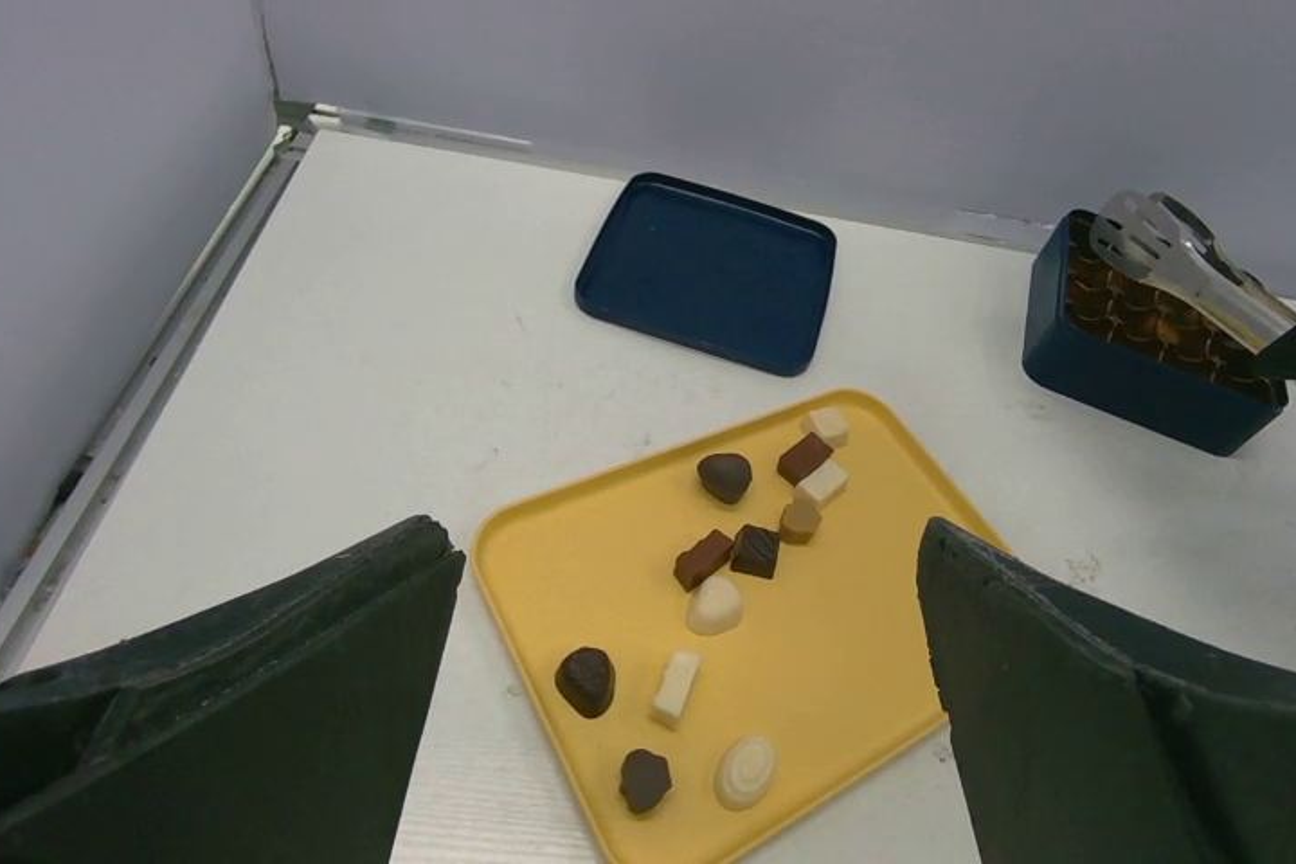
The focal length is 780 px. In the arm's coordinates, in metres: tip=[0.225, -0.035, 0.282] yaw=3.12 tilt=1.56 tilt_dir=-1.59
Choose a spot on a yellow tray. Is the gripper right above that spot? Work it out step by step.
Yellow tray: at (818, 674)
Where the gripper would land: (572, 842)
Gap right in the picture ≈ 0.126 m
Gap up in the picture ≈ 0.092 m
Picture right, in the arm's axes = (cos(yaw), sin(yaw)) = (cos(3.12), sin(3.12)) = (-1.000, 0.022)
Picture up, in the arm's axes = (-sin(yaw), cos(yaw)) = (-0.022, -1.000)
Move = gap right · picture right + gap up · picture up = 0.126 · (-1.000, 0.022) + 0.092 · (-0.022, -1.000) = (-0.128, -0.089) m
New position = tip + move = (0.225, -0.035) + (-0.128, -0.089) = (0.097, -0.124) m
Length of the move = √((-0.128)² + (-0.089)²) = 0.156 m
Lined up (within 0.02 m)? 0.156 ≥ 0.02, so no
